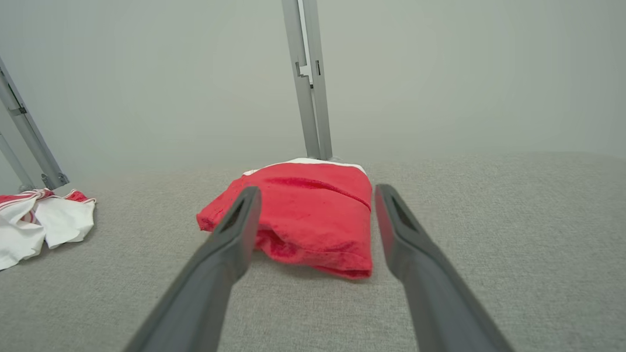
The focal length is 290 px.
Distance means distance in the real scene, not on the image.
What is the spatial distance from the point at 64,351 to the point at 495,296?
0.366 metres

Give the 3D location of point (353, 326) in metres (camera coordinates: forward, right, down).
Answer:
(0.225, 0.032, 0.116)

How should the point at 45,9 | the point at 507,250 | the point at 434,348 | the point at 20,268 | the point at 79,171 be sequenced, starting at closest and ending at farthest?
the point at 434,348
the point at 507,250
the point at 20,268
the point at 45,9
the point at 79,171

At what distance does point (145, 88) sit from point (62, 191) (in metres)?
0.393

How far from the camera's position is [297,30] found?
2.242 feet

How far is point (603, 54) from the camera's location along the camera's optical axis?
58.3 cm

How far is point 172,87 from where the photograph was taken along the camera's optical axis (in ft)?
2.665

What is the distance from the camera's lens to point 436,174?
0.406 metres

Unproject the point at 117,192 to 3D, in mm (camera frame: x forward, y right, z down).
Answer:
(490, -338, 29)

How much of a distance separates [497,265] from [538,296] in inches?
1.44

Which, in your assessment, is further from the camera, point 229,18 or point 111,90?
point 111,90

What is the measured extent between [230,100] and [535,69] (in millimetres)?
737

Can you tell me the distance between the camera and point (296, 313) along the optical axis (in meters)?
0.240

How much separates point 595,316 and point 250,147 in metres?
0.782

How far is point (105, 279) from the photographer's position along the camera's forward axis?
0.990ft

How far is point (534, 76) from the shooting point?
0.629 meters

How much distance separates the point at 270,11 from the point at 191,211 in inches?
20.65

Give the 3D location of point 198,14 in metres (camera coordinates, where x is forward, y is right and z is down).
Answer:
(0.706, -0.287, -0.406)

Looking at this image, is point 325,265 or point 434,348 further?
point 325,265

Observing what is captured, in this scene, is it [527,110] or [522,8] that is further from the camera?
[527,110]

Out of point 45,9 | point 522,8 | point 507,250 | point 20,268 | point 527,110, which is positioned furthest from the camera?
point 45,9

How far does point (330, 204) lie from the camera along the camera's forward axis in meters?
0.297

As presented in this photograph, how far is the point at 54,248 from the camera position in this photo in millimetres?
364
